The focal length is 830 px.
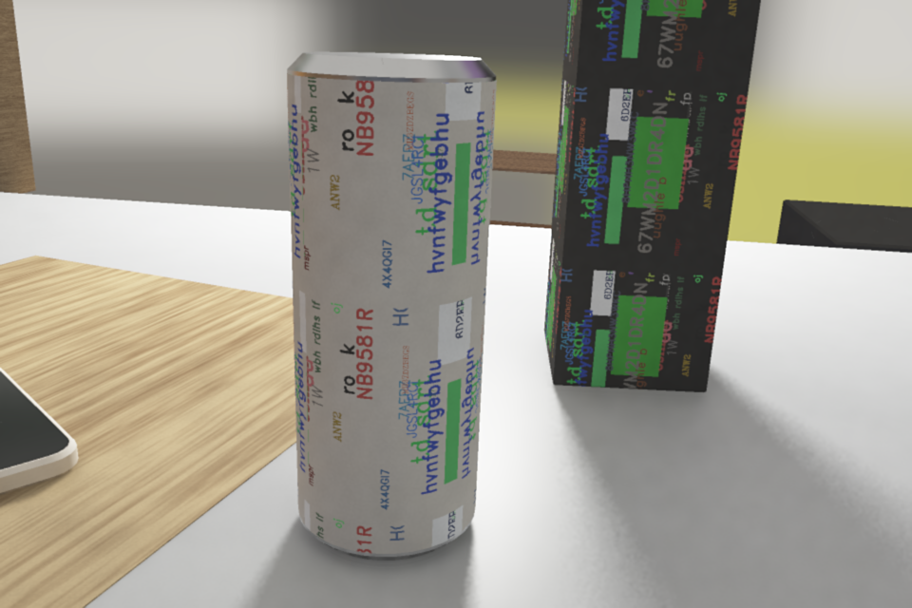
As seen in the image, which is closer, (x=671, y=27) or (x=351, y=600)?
(x=351, y=600)

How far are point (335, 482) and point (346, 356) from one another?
3.7 centimetres

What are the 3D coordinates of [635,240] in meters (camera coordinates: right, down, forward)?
(0.071, -0.025, 0.331)

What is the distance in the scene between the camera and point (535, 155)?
212.2 centimetres

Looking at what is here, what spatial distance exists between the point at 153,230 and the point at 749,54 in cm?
43.1

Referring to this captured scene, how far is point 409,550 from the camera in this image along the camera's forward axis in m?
0.227

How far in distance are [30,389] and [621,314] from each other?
0.238 metres

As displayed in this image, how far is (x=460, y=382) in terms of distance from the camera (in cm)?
22.0

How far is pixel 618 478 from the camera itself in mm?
279

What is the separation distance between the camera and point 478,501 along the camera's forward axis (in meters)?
0.262

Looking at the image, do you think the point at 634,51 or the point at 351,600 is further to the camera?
the point at 634,51

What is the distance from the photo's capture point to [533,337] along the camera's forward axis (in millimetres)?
407

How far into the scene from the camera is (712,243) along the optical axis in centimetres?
33.0

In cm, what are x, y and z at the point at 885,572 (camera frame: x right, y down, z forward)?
(12.1, 7.6, 23.4)

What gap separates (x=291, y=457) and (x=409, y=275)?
4.38 inches

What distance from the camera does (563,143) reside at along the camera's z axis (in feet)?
1.159

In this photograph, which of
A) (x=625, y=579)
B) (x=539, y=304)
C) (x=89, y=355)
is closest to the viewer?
(x=625, y=579)
